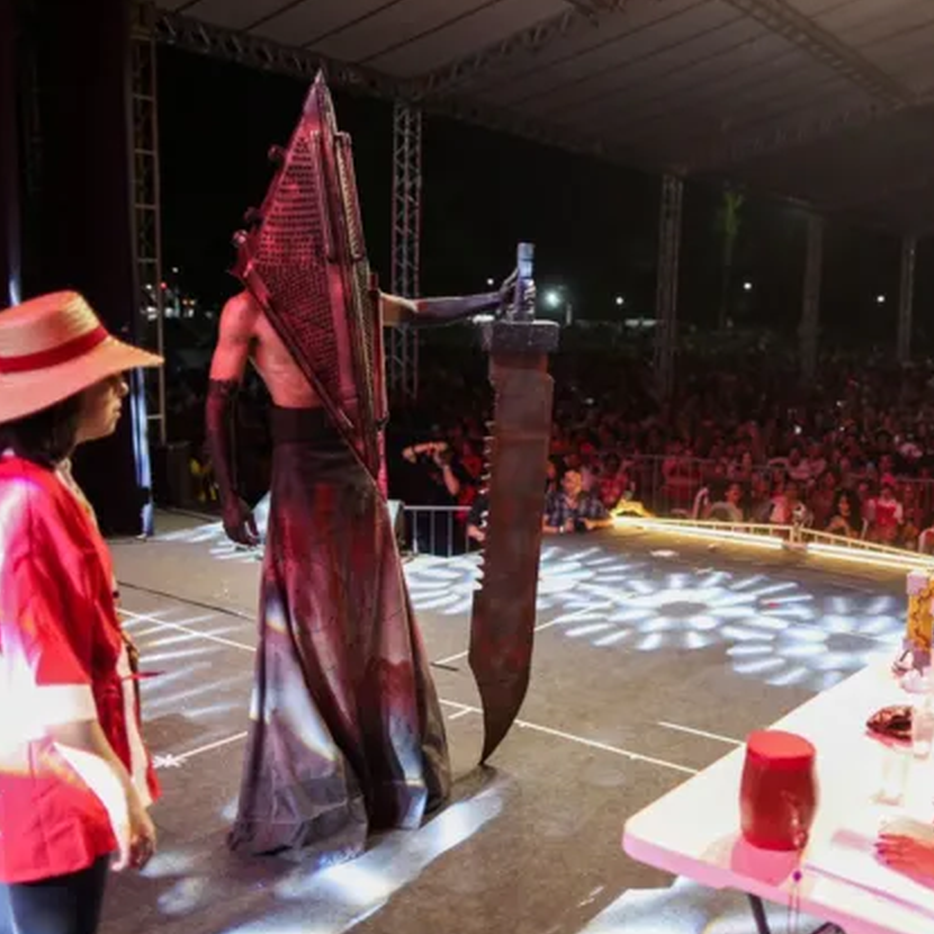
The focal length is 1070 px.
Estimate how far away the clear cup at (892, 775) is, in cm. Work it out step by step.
Edges: (898, 744), (889, 805)
Real span ~ 11.9 cm
Span in pixels = sqrt((898 - 889)**2 + (805 - 744)**2) = 62 px
Depth = focal length * real span / span in pixels = 1070 * 11.9 / 62 = 205.4 cm
